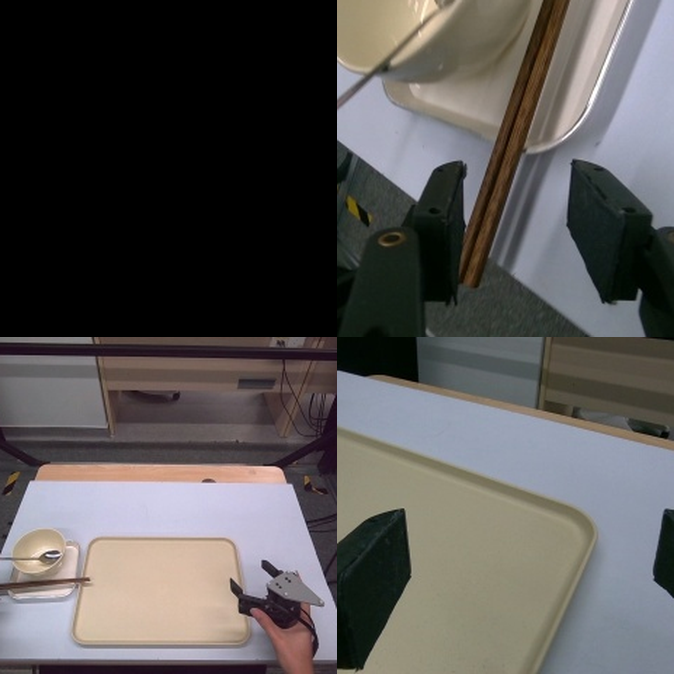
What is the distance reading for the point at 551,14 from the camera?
14.5cm

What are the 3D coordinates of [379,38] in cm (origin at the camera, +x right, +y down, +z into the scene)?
(-7.3, -7.6, 17.8)

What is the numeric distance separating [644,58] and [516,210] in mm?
93

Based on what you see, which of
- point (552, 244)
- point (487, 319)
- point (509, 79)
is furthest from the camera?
point (487, 319)

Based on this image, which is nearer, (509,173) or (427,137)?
(509,173)

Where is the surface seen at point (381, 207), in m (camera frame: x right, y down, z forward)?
(-0.462, 0.143, 1.144)

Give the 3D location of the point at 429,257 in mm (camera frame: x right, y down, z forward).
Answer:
(-18, 21, 75)

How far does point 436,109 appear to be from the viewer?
0.20 meters

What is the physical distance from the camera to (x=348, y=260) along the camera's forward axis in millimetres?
1205

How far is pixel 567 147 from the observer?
0.16 meters

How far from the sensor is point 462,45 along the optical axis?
13.4 centimetres

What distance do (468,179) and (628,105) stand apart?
0.309 feet

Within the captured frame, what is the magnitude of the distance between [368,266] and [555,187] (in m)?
0.11

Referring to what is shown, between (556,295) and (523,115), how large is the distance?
8.7 centimetres

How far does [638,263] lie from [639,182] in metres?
0.07

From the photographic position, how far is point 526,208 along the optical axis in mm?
165

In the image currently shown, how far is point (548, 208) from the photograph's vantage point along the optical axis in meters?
0.16

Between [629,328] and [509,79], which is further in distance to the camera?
[509,79]

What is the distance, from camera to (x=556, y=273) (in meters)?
0.15

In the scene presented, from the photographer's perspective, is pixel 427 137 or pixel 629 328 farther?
pixel 427 137

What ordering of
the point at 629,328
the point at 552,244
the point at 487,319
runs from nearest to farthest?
the point at 629,328, the point at 552,244, the point at 487,319

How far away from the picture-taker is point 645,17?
5.65 inches
